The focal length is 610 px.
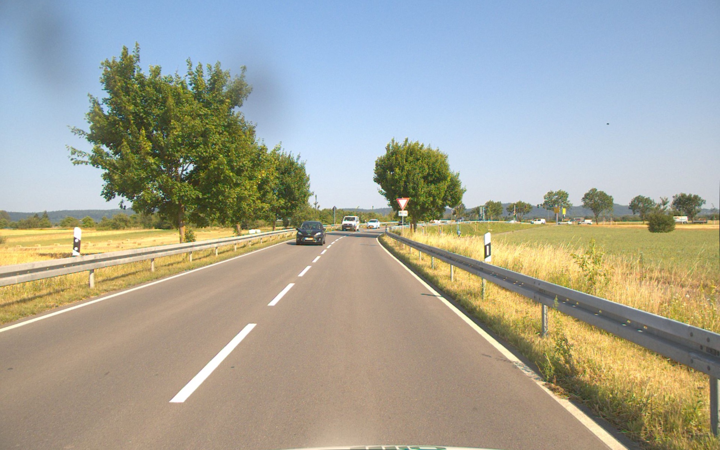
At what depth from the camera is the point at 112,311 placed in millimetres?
10106

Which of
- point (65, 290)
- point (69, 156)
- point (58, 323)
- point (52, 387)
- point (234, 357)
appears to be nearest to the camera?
point (52, 387)

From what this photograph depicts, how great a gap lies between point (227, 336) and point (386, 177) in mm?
52252

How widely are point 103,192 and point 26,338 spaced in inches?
1018

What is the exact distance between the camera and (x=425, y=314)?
1009 cm

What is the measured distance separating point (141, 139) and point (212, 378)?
1105 inches

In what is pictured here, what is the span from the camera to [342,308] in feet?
35.0

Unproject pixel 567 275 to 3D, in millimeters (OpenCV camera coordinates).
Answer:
(4080, 1036, 12267)

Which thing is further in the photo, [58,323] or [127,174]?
[127,174]

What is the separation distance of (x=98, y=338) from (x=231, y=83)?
2530cm

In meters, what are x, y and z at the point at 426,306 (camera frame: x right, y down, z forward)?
(1.10, 1.48, 10.98)

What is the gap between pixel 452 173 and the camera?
59203mm

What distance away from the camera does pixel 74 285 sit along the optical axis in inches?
556

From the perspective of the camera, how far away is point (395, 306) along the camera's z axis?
1108cm

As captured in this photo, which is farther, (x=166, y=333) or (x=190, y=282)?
(x=190, y=282)

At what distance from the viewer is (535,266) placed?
14939 mm

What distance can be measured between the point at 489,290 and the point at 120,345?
9164 millimetres

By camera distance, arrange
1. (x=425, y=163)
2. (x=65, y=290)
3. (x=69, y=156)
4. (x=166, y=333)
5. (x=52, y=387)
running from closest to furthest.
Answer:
(x=52, y=387), (x=166, y=333), (x=65, y=290), (x=69, y=156), (x=425, y=163)

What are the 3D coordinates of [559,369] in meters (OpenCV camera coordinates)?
(1.96, 1.43, 6.11)

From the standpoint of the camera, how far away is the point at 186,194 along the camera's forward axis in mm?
29942

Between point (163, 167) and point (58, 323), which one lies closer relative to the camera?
point (58, 323)

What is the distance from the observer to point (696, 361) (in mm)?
4635

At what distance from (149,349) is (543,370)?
449cm
